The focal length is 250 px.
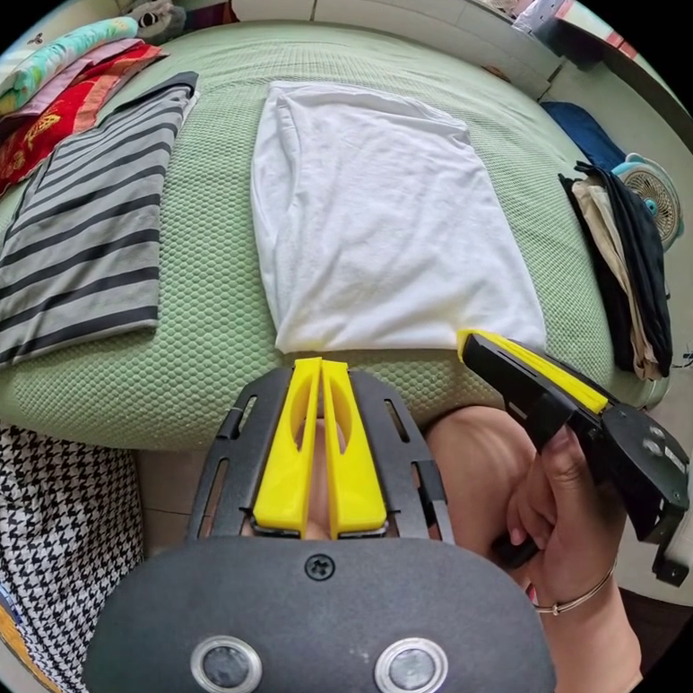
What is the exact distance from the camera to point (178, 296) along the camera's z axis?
0.595 ft

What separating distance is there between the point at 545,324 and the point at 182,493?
0.82m

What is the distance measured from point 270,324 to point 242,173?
16.5 cm

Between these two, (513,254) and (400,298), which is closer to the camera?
(400,298)

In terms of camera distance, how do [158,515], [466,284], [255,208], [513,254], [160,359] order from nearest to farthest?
[160,359] < [255,208] < [466,284] < [513,254] < [158,515]

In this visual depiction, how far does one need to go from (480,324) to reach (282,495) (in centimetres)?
22.6

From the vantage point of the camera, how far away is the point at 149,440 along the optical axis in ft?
0.59

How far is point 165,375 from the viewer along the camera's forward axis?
0.563 feet

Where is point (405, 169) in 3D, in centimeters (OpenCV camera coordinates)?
(7.0, -20.1, 24.7)

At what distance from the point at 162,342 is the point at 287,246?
0.13m

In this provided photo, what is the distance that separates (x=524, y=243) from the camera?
0.926 feet

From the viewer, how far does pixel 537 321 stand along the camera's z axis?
237 mm

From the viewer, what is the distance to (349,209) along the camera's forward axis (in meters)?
0.20

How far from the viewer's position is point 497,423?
0.18m

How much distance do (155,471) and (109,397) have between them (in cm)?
52.8

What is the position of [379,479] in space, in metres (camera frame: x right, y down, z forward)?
(0.011, 0.040, 0.069)

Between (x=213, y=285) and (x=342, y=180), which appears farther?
(x=342, y=180)

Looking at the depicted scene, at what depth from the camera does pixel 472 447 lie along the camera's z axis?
0.17 m

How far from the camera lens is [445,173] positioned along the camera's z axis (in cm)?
26.7

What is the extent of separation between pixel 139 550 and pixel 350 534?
763 millimetres

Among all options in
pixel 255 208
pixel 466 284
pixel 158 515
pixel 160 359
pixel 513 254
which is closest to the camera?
pixel 160 359

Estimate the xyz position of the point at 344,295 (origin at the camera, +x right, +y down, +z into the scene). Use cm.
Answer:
(-0.1, -3.9, 18.9)

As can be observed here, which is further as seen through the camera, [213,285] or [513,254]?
[513,254]
